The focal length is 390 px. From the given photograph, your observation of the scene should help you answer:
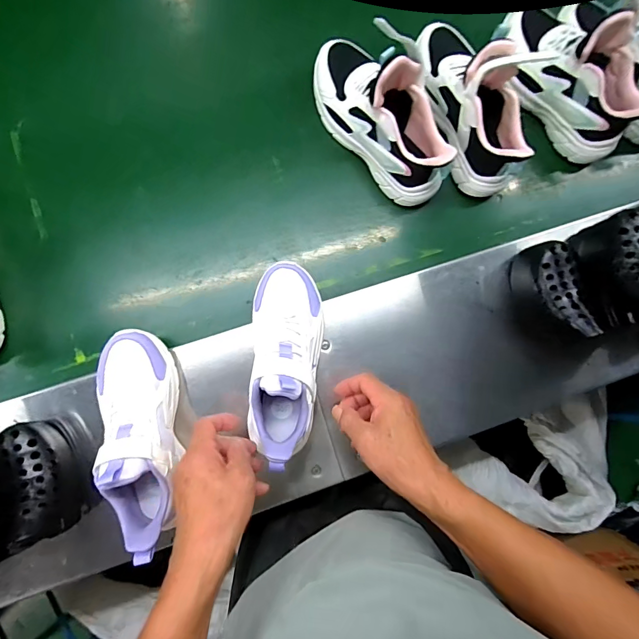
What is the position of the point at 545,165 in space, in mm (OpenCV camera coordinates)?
(346, -235, 600)

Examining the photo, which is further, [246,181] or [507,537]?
[246,181]

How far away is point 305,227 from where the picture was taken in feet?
1.844

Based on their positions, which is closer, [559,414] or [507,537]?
[507,537]

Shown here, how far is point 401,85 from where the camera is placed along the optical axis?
1.584 feet

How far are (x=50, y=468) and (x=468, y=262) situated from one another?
0.574 m

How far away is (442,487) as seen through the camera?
0.347m

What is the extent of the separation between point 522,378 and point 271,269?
0.377 m

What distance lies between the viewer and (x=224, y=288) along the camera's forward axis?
1.769 feet

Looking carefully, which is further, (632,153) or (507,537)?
(632,153)

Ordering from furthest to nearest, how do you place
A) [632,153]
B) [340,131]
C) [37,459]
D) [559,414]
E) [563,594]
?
[559,414] > [632,153] > [340,131] > [37,459] > [563,594]

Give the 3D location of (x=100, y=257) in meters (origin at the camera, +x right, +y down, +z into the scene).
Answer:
(-0.295, -0.084, 0.530)

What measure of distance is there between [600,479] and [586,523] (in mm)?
109

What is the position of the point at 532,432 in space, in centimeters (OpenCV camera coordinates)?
(53.2, 28.2, 98.2)

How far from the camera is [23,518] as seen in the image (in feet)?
1.294

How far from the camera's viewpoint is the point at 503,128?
53.5cm

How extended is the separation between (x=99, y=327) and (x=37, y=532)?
0.781 feet

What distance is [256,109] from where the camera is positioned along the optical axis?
22.32 inches

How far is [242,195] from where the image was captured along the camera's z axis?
0.557 metres

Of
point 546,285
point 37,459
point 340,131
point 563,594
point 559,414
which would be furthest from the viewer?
point 559,414

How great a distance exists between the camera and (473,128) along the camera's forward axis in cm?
50.2

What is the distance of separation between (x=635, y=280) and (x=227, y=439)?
0.488 m

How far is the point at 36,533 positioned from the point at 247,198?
461mm
